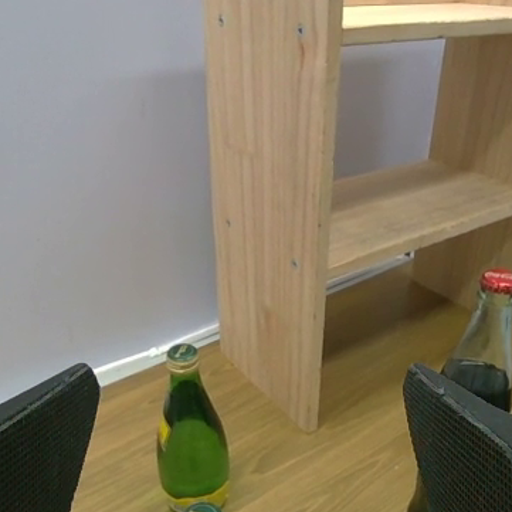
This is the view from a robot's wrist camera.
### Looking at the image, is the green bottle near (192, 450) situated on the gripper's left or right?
Left

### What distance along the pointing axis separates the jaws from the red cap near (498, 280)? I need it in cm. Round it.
18 cm

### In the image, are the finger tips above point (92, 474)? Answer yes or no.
Yes

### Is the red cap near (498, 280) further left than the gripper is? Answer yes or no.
No

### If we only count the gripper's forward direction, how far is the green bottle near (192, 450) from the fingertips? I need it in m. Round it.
0.14 m

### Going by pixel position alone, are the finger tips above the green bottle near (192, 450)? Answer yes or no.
Yes

